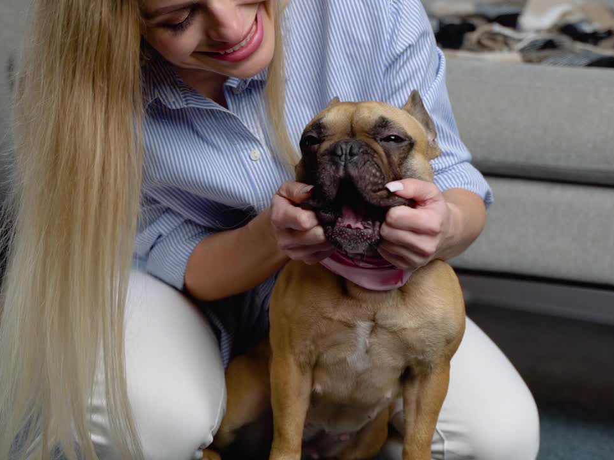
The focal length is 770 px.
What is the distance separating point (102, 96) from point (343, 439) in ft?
2.08

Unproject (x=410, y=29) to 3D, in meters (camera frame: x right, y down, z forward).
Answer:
(0.17, -0.32, 1.22)

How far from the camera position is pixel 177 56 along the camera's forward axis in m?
1.05

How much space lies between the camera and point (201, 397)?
1113 mm

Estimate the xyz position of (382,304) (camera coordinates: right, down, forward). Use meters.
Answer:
(0.10, 0.10, 1.00)

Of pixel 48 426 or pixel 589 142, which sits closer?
pixel 48 426

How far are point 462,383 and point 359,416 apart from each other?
0.63ft

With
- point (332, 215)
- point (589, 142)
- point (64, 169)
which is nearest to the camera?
point (332, 215)

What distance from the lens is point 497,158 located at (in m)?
1.66

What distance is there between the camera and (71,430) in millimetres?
1082

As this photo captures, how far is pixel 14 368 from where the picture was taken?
112 centimetres

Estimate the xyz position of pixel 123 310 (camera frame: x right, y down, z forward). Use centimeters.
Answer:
(-26, 12, 110)

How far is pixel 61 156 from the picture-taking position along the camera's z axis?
1081mm

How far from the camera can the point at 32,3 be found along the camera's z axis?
1122mm

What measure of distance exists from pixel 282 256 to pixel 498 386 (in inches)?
16.3

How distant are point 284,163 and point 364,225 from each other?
30 centimetres

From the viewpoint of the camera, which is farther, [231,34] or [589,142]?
[589,142]

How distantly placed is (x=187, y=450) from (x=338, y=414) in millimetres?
225

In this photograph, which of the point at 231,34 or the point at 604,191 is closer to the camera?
the point at 231,34

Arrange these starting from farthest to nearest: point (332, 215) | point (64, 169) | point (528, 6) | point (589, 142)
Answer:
point (528, 6) → point (589, 142) → point (64, 169) → point (332, 215)

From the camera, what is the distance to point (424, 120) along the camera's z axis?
1.08 m

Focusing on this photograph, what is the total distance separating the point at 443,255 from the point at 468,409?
27 centimetres

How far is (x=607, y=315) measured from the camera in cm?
161
